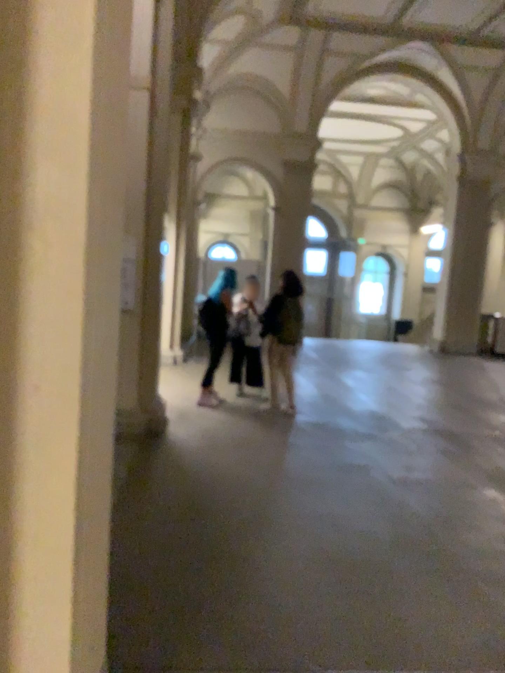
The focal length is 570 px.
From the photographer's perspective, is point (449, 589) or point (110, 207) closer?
point (110, 207)

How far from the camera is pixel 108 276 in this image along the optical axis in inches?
62.8

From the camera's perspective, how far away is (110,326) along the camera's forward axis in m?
1.69

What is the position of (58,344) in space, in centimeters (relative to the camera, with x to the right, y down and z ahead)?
(-44, 2, 128)

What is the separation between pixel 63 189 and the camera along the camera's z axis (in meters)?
1.25

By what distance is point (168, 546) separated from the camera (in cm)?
319

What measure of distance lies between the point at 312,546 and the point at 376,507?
819 mm

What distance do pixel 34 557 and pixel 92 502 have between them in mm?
294

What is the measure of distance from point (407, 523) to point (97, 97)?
10.9 ft

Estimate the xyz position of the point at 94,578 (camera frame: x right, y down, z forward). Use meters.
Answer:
(-0.47, 0.72, 1.69)

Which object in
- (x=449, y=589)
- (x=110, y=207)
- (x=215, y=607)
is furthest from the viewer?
(x=449, y=589)

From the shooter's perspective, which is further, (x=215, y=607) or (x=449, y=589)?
(x=449, y=589)

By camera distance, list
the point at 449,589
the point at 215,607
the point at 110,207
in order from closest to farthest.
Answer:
1. the point at 110,207
2. the point at 215,607
3. the point at 449,589

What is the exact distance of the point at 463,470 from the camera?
4844mm

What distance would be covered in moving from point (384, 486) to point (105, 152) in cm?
364

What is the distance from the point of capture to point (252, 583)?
2877 millimetres

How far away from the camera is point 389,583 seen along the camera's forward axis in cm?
296

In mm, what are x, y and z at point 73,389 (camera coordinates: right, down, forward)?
(-405, 123, 1285)

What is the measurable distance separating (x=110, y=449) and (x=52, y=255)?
2.51ft

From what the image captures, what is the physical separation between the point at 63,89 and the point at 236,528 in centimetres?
285

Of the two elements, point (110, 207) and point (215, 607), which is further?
point (215, 607)

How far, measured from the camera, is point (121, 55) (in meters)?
1.50

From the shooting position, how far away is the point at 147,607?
262 centimetres
